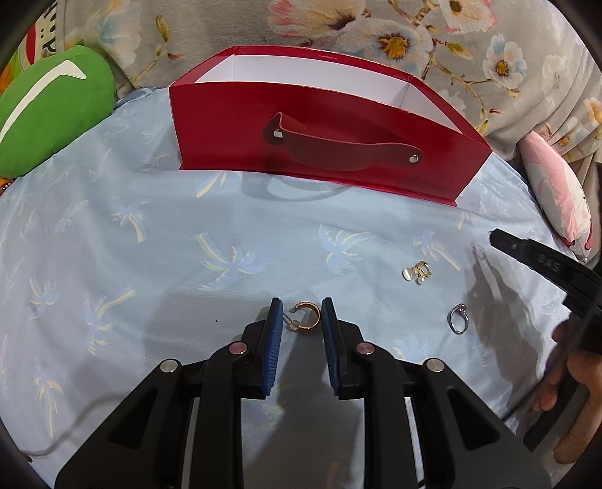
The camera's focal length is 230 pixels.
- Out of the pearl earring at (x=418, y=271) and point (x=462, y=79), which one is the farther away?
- Point (x=462, y=79).
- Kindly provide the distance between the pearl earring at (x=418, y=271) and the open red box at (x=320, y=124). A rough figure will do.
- 14 cm.
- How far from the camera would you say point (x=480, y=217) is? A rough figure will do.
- 24 cm.
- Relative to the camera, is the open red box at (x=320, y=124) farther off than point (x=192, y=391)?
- Yes.
